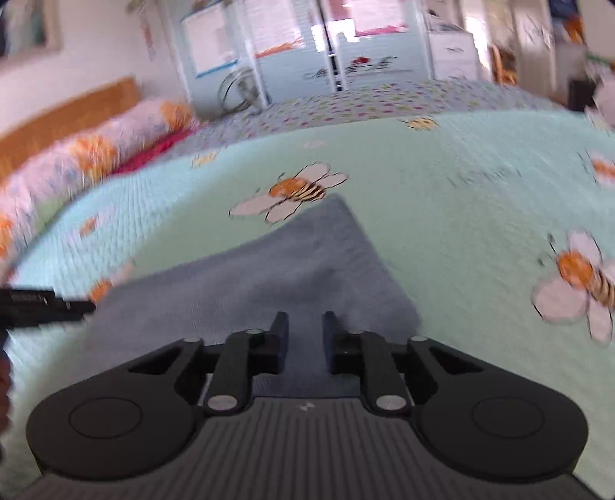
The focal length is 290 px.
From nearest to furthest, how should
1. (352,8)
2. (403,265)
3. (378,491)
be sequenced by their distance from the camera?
(378,491), (403,265), (352,8)

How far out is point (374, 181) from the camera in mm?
395

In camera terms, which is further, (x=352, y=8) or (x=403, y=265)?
(x=352, y=8)

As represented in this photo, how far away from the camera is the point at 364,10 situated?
154.1cm

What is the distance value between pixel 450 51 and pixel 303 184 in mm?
2127

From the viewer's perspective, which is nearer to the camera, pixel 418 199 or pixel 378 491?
pixel 378 491

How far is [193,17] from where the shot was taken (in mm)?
1682

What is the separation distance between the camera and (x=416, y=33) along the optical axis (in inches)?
61.97

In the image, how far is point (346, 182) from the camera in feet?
1.346

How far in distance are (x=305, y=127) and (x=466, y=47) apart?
1.857 meters

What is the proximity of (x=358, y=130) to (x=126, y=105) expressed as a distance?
1.575 m

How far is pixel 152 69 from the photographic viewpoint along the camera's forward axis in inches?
65.51

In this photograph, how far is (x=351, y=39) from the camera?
1723 mm

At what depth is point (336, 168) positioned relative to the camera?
0.465 metres

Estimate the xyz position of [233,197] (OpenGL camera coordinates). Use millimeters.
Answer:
(-128, 90, -467)

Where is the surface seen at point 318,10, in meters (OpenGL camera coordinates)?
(0.067, 1.824, -1.604)

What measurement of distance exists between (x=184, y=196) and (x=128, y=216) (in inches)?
6.19

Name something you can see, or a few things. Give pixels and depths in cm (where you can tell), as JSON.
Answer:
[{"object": "folded grey-blue garment", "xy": [269, 277]}, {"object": "long floral bolster", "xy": [96, 150], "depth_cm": 82.4}, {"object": "bed", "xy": [461, 200], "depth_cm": 30.8}]
